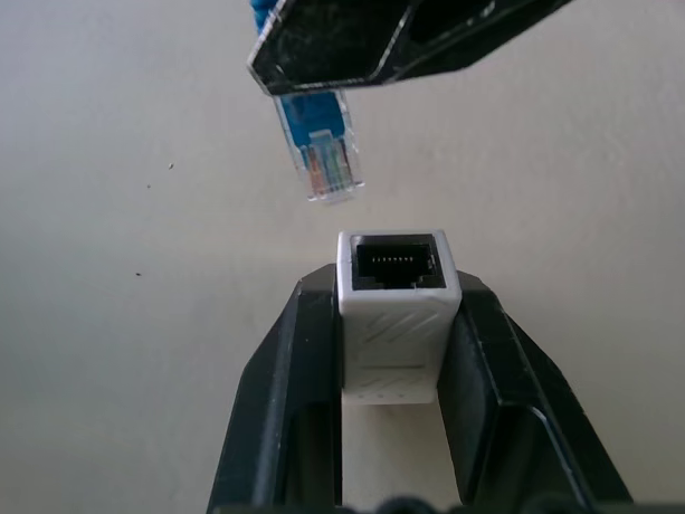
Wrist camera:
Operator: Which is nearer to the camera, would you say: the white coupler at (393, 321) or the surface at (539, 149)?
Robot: The white coupler at (393, 321).
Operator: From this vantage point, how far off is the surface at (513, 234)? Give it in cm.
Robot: ~12.5 cm.
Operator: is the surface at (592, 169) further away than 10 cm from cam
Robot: Yep.
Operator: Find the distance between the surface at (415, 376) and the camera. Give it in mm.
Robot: ~85 mm.
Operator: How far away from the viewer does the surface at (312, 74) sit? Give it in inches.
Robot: ~2.6 in.
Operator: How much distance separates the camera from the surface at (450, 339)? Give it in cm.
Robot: ~7.7 cm.
